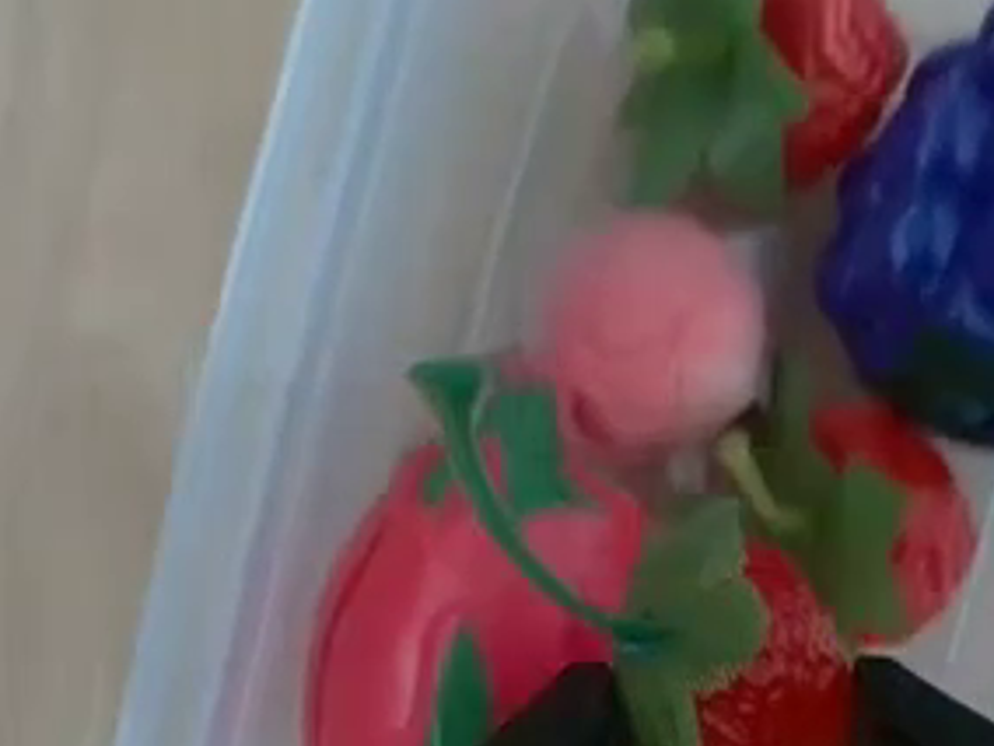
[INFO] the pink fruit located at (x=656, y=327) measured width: 25 millimeters
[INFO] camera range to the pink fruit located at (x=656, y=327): 132 millimeters
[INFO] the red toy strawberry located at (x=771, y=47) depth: 134 millimeters
